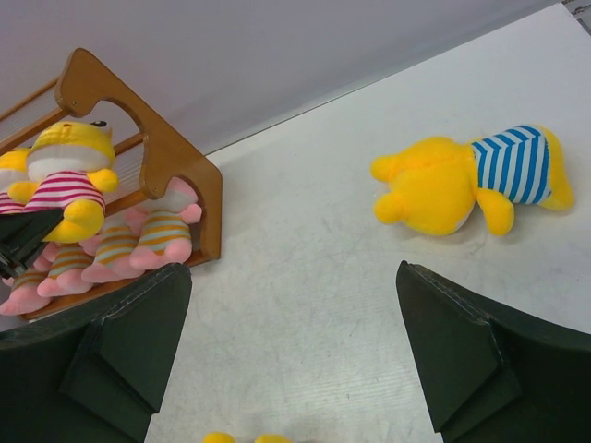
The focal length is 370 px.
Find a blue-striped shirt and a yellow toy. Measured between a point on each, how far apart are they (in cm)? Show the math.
Blue-striped shirt: at (512, 157), depth ≈ 36.7 cm
Yellow toy: at (438, 177), depth ≈ 40.0 cm
Difference in the image plane ≈ 6.5 cm
Depth difference = 40.0 − 36.7 = 3.3 cm
Total distance = √(difference in the image plane² + depth difference²) = √(6.5² + 3.3²) = 7.3 cm
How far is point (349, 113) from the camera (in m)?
0.615
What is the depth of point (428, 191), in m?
0.404
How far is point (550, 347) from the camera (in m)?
0.063
